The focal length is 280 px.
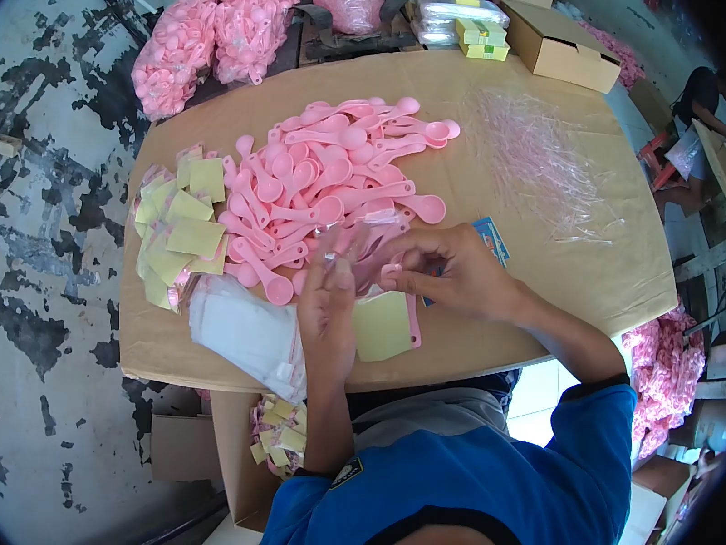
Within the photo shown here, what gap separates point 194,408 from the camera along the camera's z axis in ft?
3.45

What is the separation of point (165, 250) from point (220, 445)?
0.67 meters

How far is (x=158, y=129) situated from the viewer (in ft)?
1.60

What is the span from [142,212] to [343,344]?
45.3 cm

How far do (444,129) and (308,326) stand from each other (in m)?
0.33

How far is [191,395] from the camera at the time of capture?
41.00 inches

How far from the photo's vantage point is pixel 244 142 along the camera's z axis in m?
0.41

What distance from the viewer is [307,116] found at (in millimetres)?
384

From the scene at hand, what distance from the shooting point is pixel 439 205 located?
345 mm

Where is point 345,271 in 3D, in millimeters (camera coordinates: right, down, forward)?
(-13, -1, 215)

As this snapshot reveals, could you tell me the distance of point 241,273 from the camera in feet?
1.18

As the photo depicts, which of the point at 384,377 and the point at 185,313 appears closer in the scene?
the point at 384,377

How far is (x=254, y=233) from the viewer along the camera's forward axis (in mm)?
360

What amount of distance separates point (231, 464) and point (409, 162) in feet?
3.17

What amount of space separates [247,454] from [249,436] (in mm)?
75

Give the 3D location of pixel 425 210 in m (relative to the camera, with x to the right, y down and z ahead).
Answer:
(0.081, -0.079, 0.347)

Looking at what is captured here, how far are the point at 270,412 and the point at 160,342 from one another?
683 mm

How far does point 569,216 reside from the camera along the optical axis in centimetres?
31.6

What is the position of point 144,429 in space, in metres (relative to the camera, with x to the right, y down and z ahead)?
(-0.855, 0.644, 0.726)
